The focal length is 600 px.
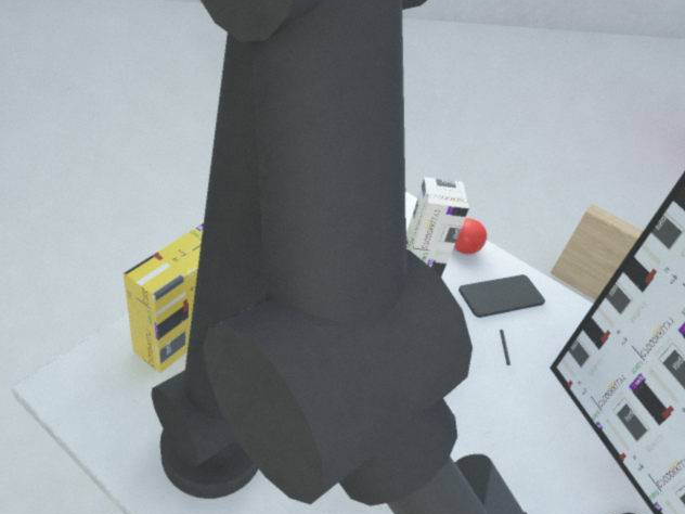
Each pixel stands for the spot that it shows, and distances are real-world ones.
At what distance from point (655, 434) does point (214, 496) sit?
0.533 m

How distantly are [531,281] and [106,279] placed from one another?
1.299 metres

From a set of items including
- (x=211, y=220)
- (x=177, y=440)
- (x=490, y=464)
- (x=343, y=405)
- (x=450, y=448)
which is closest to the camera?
(x=343, y=405)

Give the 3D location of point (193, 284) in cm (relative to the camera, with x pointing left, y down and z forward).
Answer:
(20.6, 3.8, 82.7)

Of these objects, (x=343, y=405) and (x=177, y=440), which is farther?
(x=177, y=440)

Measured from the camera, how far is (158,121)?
2487mm

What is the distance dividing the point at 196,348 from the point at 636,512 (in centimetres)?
67.5

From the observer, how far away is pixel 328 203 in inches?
11.39

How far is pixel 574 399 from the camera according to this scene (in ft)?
2.638

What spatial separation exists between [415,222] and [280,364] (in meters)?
0.766

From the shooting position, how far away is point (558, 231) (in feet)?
7.879

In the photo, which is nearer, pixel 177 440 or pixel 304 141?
pixel 304 141

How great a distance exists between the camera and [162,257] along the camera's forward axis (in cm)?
81.5

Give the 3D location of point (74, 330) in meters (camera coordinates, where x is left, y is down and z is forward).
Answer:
(0.763, 0.207, 1.704)

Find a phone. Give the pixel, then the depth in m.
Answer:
(501, 295), 1.108 m

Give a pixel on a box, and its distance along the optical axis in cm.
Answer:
(437,221), 97.3 cm

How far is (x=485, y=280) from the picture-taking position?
1141mm

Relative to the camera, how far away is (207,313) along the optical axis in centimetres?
53.0

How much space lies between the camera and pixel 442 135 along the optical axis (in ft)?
9.124
